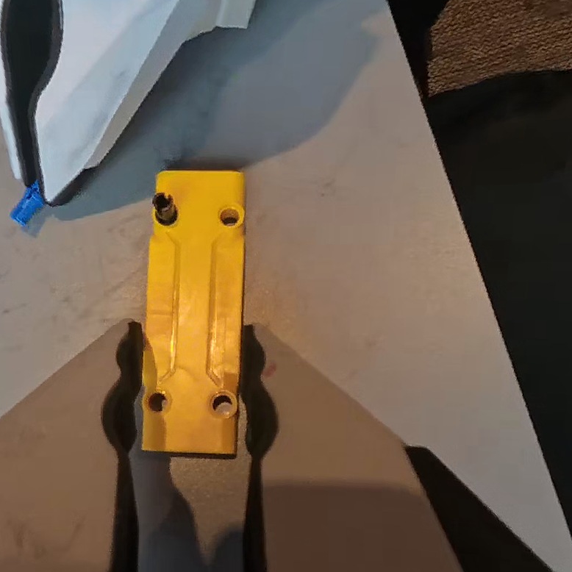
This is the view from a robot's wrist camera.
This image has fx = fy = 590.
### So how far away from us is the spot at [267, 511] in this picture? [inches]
about 3.1 in

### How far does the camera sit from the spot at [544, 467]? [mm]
about 152 mm

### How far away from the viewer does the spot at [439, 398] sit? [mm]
about 155 mm

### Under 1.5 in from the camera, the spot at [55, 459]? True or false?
false

